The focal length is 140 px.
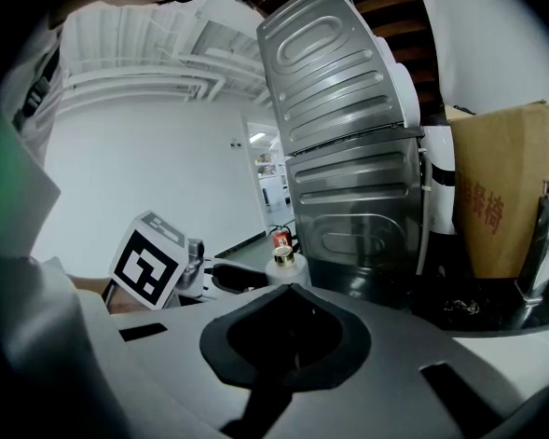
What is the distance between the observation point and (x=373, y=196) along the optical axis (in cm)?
38.4

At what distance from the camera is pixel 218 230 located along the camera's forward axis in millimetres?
1803

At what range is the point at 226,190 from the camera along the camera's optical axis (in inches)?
72.78

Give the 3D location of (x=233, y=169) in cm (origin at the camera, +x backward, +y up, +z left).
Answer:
(-190.8, 71.0, 59.0)

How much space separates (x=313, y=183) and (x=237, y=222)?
63.99 inches

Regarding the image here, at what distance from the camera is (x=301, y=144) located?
49.9 cm

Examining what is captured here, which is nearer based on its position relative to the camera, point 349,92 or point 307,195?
point 349,92

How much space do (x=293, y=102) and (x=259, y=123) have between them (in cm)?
210.4

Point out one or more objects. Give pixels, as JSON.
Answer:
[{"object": "tap", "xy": [542, 244]}]

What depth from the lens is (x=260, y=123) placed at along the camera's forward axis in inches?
85.24

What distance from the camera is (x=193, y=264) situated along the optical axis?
145 mm

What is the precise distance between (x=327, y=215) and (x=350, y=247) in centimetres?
15.6

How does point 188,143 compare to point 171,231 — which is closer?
point 171,231

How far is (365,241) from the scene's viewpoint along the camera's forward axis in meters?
0.446

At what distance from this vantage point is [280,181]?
469.9 centimetres

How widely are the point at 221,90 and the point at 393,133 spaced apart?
7.734 ft

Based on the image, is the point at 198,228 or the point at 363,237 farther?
the point at 198,228

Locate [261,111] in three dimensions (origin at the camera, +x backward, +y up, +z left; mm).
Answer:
(-2151, 1935, 271)
